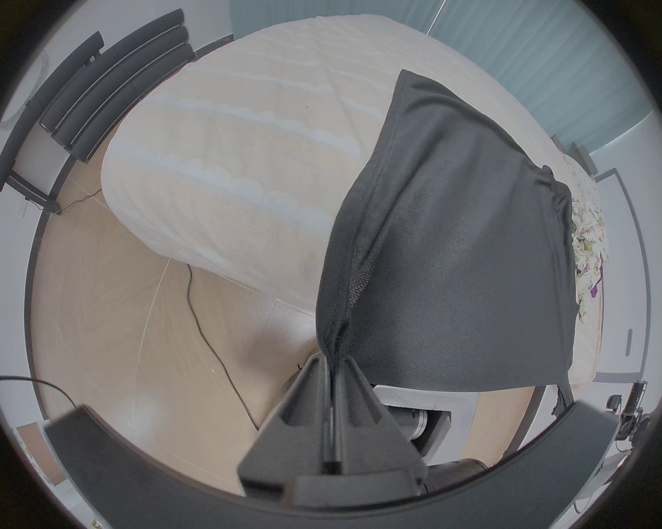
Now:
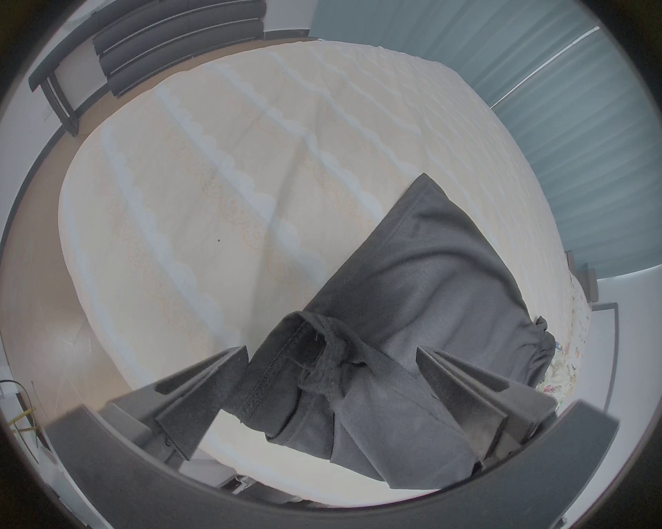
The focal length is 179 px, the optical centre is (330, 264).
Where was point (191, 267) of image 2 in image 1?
[299, 119]
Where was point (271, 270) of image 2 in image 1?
[351, 113]
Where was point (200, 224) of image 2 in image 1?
[291, 102]
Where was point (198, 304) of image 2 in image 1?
[315, 133]
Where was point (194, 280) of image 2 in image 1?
[305, 123]
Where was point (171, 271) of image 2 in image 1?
[284, 124]
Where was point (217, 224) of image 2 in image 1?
[303, 100]
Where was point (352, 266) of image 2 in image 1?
[393, 108]
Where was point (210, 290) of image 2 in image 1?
[319, 125]
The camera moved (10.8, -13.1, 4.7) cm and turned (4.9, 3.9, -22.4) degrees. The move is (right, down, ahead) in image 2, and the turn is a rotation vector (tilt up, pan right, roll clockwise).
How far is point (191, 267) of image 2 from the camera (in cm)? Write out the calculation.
In image 1: (299, 119)
Lens distortion: too large to triangulate
Depth by eye ≈ 10.4 cm
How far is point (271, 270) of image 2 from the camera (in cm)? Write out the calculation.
In image 1: (351, 113)
Lens distortion: too large to triangulate
Depth by eye ≈ 12.0 cm
